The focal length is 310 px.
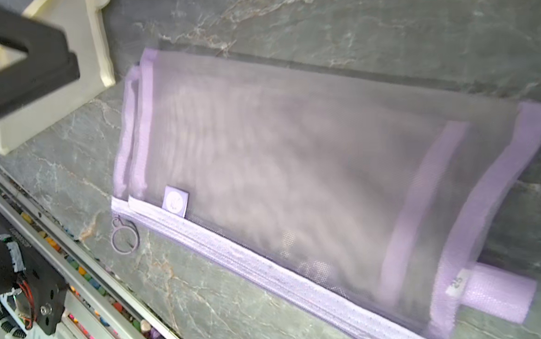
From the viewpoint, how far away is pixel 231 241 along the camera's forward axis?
21.1cm

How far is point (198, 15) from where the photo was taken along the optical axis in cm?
22.4

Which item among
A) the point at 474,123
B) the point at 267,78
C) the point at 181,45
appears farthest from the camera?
the point at 181,45

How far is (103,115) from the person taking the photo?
0.27m

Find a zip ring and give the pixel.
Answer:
[124, 235]

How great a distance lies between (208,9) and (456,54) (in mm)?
149

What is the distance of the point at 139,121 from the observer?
0.24 metres

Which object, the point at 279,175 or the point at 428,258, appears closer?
the point at 428,258

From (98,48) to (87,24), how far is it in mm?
33

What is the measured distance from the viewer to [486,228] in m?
0.16

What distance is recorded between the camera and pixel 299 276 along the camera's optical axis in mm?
192

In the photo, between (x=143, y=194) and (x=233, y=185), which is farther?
(x=143, y=194)

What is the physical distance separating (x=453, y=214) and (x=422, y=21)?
88 mm

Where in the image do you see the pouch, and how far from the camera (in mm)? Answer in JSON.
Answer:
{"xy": [290, 185], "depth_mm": 196}

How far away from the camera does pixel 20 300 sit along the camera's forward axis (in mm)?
324

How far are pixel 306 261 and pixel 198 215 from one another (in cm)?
8.5

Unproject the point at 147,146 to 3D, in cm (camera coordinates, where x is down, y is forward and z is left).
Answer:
(-1.7, 24.2, 9.9)

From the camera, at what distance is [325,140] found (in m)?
0.19

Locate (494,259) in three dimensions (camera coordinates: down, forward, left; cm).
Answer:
(4.0, 15.7, -10.3)
